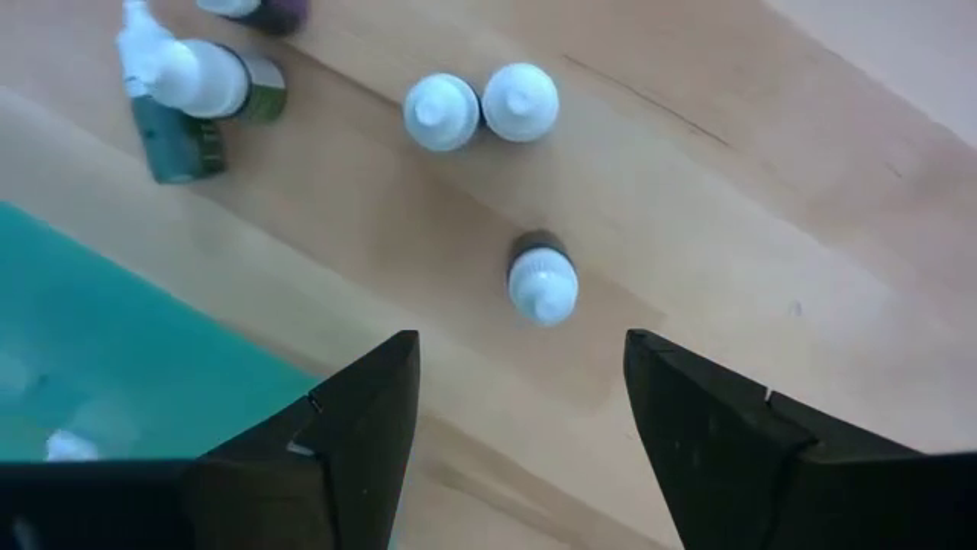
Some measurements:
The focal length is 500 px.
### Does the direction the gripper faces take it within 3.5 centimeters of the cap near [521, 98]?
No.

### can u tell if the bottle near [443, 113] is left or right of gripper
Left.

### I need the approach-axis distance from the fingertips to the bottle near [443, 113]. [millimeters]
About 16 millimeters.

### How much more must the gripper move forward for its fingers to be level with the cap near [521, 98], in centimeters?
About 1.4 centimeters.

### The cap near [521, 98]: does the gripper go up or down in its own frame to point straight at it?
Up.

